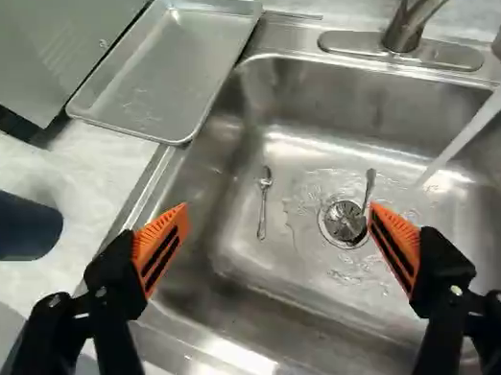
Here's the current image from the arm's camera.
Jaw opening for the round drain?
approximately 94 mm

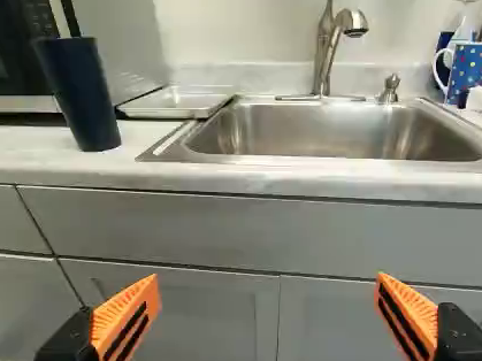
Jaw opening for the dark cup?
approximately 75 mm

